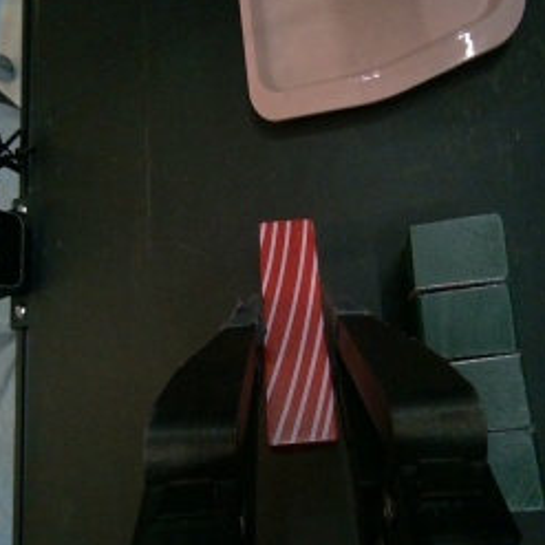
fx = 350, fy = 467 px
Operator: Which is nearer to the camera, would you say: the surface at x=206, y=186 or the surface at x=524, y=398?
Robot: the surface at x=524, y=398
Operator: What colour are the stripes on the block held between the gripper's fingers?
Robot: White
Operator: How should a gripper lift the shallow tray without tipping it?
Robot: Grip its rim and keep it level.
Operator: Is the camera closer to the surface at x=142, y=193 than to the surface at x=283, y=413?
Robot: nope
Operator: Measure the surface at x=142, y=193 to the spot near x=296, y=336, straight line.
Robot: roughly 15.5 cm
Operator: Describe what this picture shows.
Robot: A black gripper holds a striped red block over a dark surface, with a pink tray at the top and a row of green blocks on the right.
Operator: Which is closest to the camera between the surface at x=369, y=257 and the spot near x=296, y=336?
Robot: the spot near x=296, y=336
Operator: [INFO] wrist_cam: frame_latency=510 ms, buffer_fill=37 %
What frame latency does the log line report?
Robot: 510 ms
